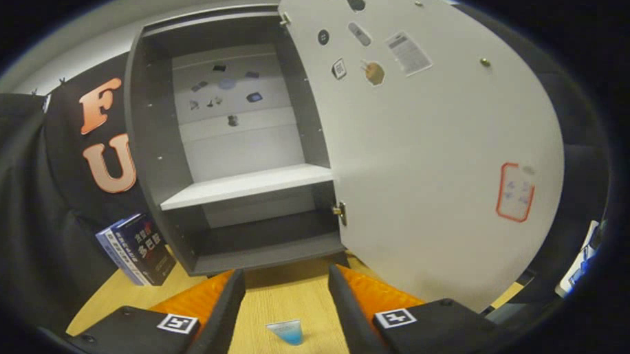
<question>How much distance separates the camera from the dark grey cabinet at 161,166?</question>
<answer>16.6 in</answer>
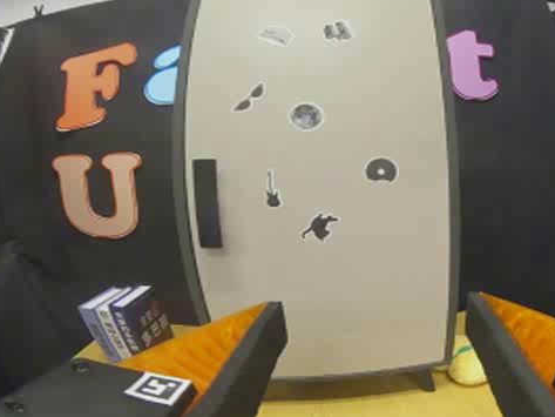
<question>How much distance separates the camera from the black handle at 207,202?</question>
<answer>19.4 in</answer>
